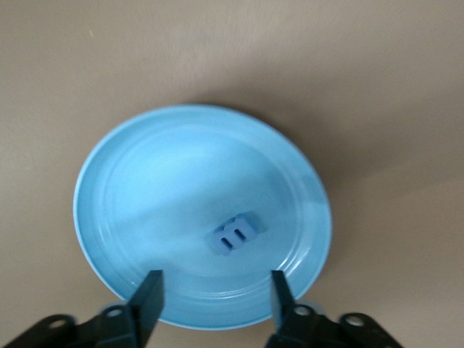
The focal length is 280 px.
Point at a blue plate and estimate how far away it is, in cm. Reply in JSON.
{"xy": [181, 170], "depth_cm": 21.6}
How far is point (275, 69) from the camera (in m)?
0.191
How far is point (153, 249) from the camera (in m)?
0.243
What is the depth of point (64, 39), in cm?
19.2
